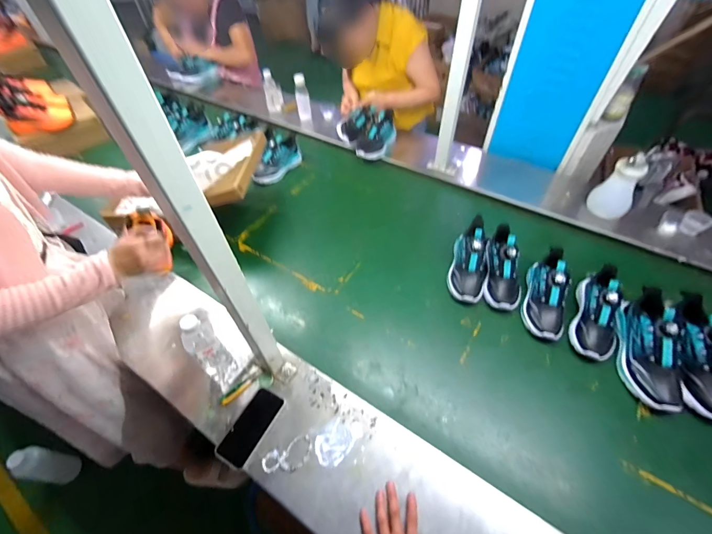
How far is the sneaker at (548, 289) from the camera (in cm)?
83.5
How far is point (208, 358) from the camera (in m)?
0.658
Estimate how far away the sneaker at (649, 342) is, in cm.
73.4
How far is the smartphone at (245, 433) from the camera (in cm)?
69.0
